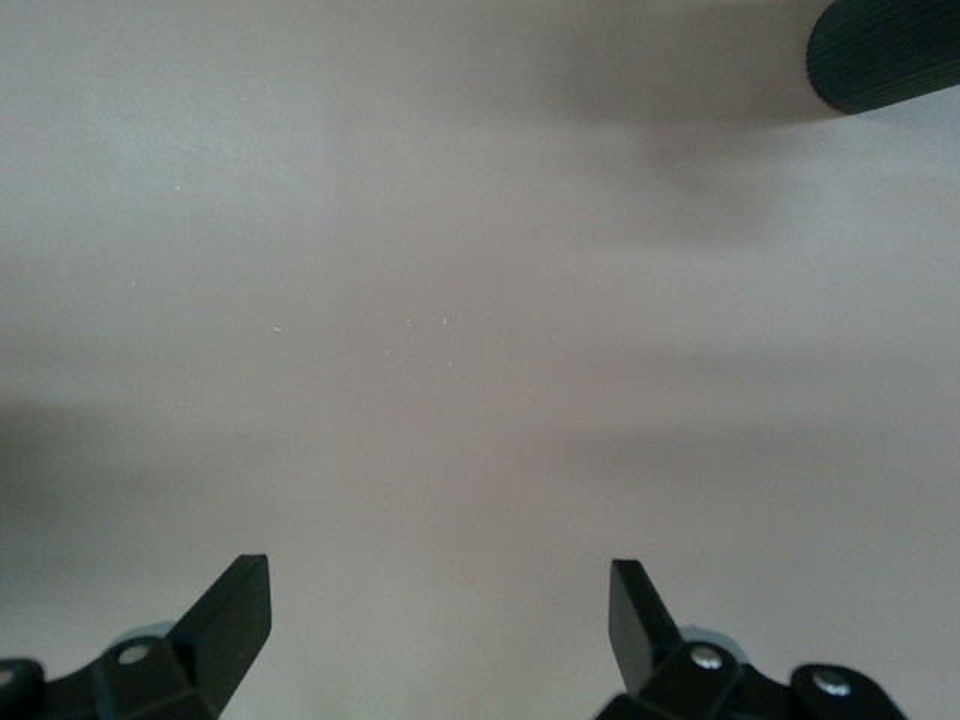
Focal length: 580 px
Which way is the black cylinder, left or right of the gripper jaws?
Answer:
Right.
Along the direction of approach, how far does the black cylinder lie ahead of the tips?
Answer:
25.4 cm.
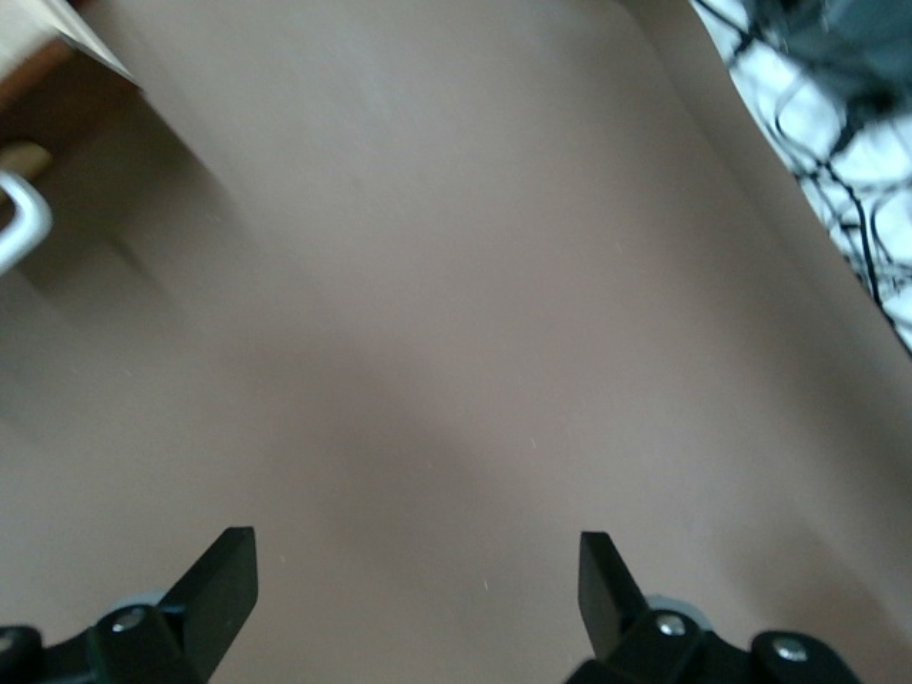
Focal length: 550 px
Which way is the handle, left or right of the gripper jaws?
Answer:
Left.
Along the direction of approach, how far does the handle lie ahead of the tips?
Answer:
15.5 cm.
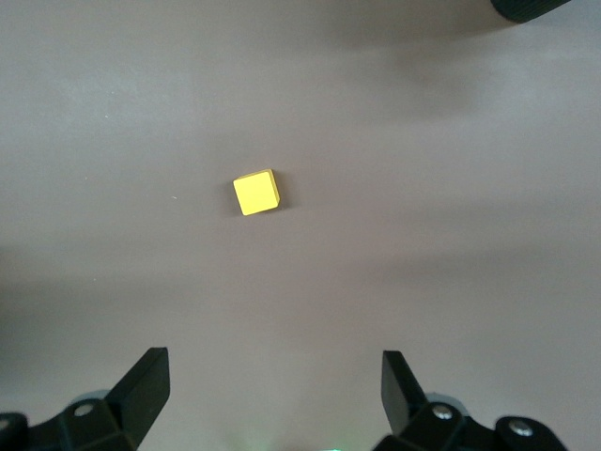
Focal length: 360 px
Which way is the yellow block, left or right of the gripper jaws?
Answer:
Left.
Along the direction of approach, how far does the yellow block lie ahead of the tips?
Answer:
32.8 cm.
